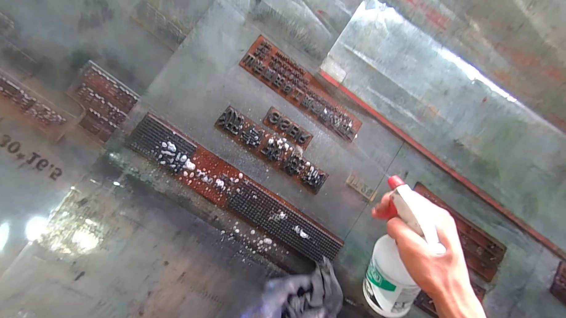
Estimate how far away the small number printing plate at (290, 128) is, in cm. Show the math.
Edge pixels: (266, 114), (309, 143)
Physical size ≈ 8.9 cm
Apparent size = sqrt((309 - 266)^2 + (143 - 114)^2) = 52 px
Focal length ≈ 240 px
Distance from the camera = focal length * physical size / apparent size = 240 * 8.9 / 52 = 41.1 cm
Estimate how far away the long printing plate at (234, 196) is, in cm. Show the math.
Edge pixels: (136, 126), (334, 258)
Physical size ≈ 39.2 cm
Apparent size = sqrt((334 - 136)^2 + (258 - 126)^2) = 238 px
Distance from the camera = focal length * physical size / apparent size = 240 * 39.2 / 238 = 39.5 cm
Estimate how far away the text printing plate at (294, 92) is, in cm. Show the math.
Edge pixels: (248, 49), (358, 131)
Physical size ≈ 24.0 cm
Apparent size = sqrt((358 - 248)^2 + (131 - 49)^2) = 137 px
Distance from the camera = focal length * physical size / apparent size = 240 * 24.0 / 137 = 42.0 cm
